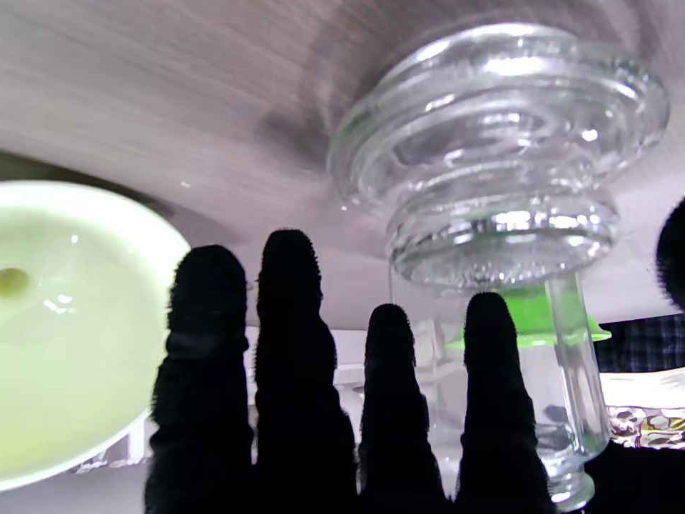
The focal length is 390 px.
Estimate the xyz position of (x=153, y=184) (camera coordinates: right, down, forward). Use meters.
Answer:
(-0.075, -0.029, 0.160)

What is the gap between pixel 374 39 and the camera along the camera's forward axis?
0.308 feet

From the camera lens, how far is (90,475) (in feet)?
1.323

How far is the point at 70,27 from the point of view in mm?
90

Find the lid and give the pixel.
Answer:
(498,150)

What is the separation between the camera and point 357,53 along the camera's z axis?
0.098 meters

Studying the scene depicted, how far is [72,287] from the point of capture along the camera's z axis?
0.204 meters

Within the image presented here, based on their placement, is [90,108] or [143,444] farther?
[143,444]

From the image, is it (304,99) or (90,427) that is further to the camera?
(90,427)

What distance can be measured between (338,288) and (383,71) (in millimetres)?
263

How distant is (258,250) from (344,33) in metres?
0.167

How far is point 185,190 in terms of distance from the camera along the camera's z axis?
0.540ft

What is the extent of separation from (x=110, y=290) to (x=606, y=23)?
227 millimetres

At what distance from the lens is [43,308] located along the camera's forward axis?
0.202 meters

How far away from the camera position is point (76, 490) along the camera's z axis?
0.392 metres

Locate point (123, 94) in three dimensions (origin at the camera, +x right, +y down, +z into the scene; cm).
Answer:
(-6.0, -4.5, 11.1)

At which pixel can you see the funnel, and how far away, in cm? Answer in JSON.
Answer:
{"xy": [13, 343], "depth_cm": 19.1}

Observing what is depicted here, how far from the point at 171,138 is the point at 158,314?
0.103 m

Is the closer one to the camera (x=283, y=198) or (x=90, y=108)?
(x=90, y=108)
